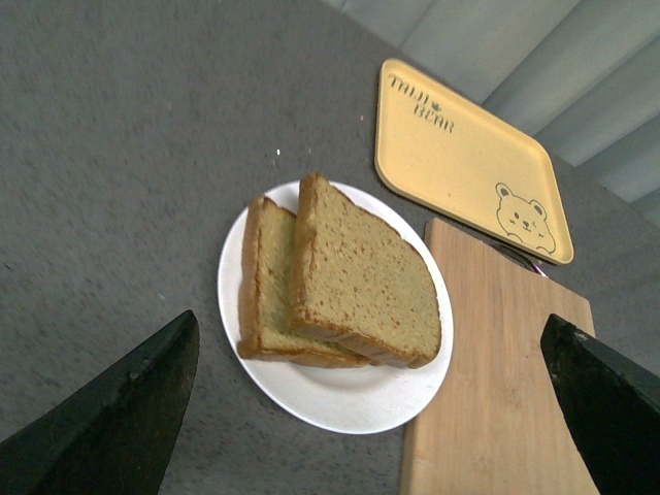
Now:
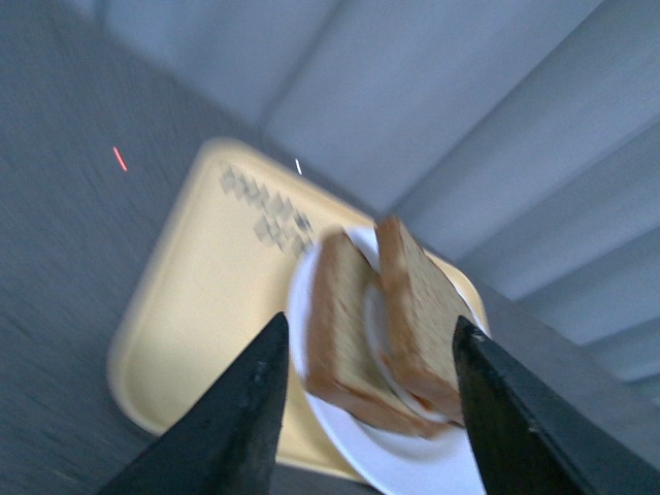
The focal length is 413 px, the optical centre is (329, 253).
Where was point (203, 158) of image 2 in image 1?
[381, 75]
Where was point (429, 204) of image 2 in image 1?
[513, 95]
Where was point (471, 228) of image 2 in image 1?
[544, 109]
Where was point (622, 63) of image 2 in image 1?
out of view
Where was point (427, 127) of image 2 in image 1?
[513, 39]
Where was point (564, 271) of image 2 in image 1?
[614, 135]
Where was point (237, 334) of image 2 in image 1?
[421, 164]
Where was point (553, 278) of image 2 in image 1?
[606, 142]
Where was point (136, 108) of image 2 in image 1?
[343, 49]
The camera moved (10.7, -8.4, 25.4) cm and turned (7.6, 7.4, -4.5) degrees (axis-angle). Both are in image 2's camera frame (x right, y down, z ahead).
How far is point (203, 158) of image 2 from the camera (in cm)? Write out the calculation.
Match in image 1: (381, 75)
Lens distortion: small
With the camera's turn undone = (381, 75) rotated by (-7.6, -7.4, 4.5) degrees = (337, 140)
Shift in x = 337 - 203 = 134 px
Pixels from centre = 337 - 329 = 8 px
Depth = (focal length * move right - pixels from centre * move ahead) / shift = (413 * 10.7 - 8 * 25.4) / 134 = (4419.1 - 203.2) / 134 = 4215.9 / 134 = 31.5 cm
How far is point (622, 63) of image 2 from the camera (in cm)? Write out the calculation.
Match in image 1: out of view, so can't triangulate
Depth ~ 31.2 cm
